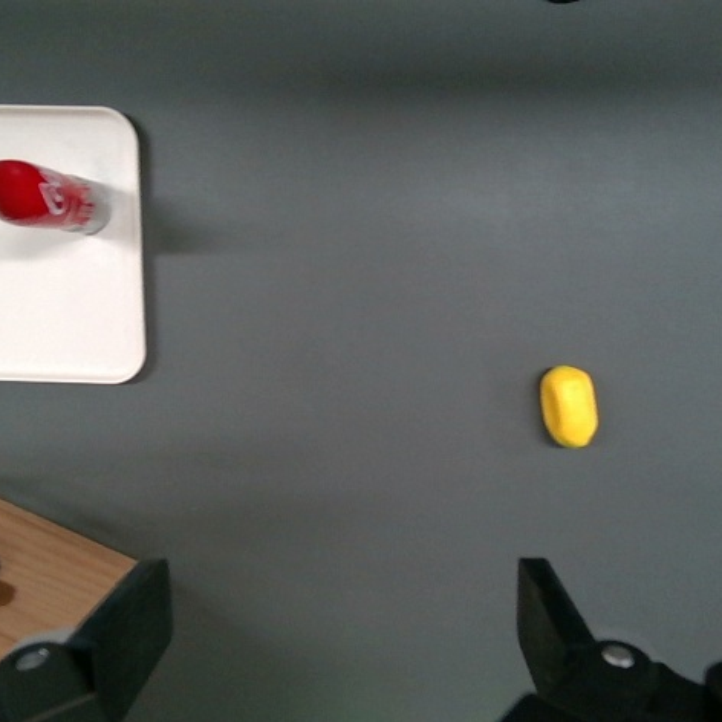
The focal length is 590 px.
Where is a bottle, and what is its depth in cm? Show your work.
Location: (28, 195)
Opposite edges: (9, 220), (26, 162)
Size in pixels = √((26 - 9)² + (220 - 162)²) = 60 px
True size ≈ 4.8 cm
Depth = focal length × true size / size in pixels = 590 × 4.8 / 60 = 47.2 cm
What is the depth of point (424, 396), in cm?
60.4
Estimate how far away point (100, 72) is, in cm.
55.9
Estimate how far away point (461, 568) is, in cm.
63.2
